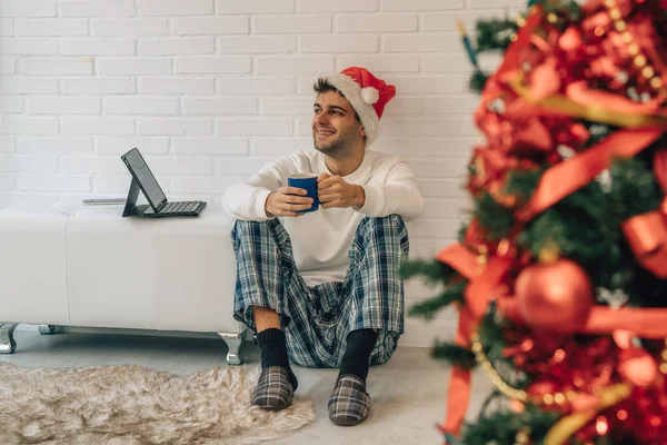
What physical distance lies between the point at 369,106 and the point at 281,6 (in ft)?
1.77

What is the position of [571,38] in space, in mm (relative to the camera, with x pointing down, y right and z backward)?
(-209, 271, -1001)

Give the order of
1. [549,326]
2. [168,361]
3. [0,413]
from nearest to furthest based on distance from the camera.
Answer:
1. [549,326]
2. [0,413]
3. [168,361]

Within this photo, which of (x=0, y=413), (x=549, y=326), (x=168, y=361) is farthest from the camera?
(x=168, y=361)

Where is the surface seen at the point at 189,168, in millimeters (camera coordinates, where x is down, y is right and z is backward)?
(-198, -529, -3242)

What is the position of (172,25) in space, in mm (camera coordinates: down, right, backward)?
(-709, -577, -3168)

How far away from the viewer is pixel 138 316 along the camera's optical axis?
2.94m

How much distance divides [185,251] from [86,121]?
2.50 feet

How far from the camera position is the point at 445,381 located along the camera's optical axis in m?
2.78

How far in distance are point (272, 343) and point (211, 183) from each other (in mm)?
845

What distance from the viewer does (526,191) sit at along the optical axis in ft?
3.14

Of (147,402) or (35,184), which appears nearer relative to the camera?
(147,402)

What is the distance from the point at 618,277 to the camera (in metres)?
0.98

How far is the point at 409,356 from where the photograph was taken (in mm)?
3049

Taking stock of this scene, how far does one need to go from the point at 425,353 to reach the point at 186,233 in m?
0.93

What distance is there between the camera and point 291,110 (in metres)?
3.13

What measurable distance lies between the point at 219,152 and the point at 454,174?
0.85 meters

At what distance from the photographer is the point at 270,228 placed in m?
2.71

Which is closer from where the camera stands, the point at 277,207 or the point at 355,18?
the point at 277,207

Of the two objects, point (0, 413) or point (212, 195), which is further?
point (212, 195)

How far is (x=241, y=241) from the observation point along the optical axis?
2678 millimetres

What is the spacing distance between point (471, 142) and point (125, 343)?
1417 mm

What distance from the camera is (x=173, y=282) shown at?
2900mm
